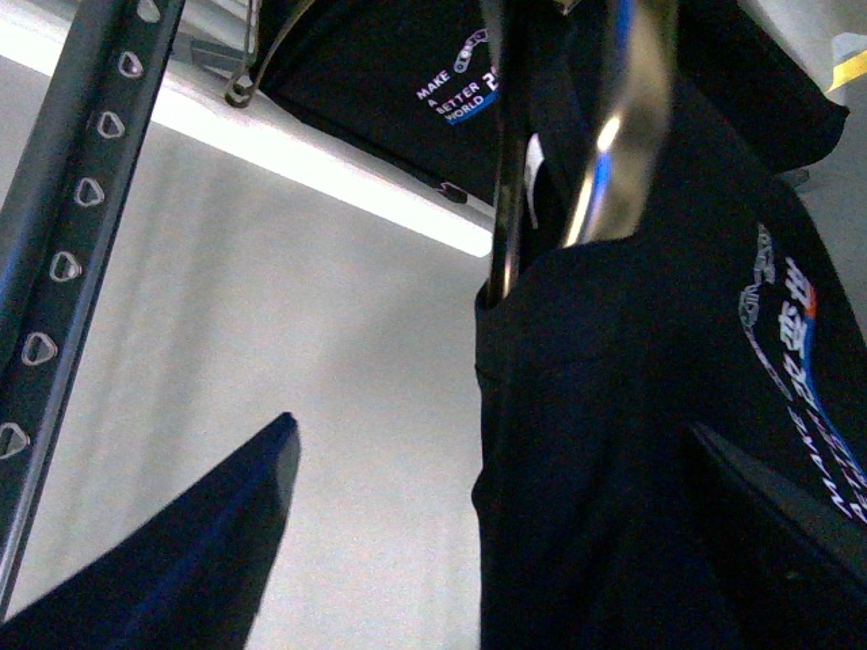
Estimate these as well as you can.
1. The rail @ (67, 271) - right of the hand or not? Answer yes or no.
no
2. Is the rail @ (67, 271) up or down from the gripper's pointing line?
down
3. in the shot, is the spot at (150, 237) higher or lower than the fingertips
higher
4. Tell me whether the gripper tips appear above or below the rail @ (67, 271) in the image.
below
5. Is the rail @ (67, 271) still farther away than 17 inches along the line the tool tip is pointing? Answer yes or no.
no
